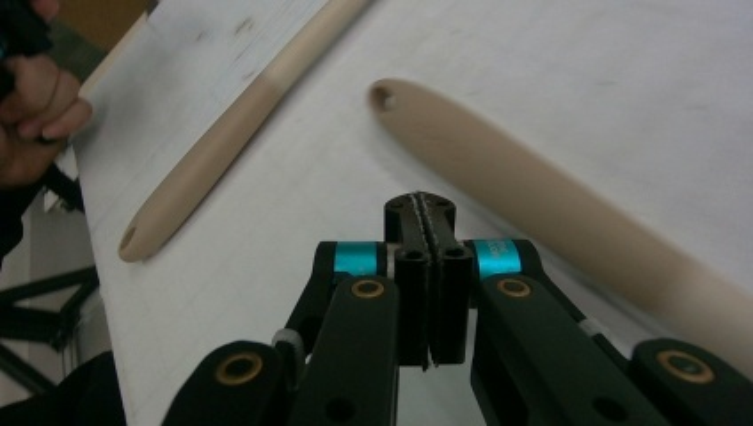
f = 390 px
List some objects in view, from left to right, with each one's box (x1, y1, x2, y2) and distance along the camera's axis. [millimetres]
- beige wooden handle: [119, 0, 373, 263], 188 mm
- beige wooden handle: [369, 80, 753, 376], 105 mm

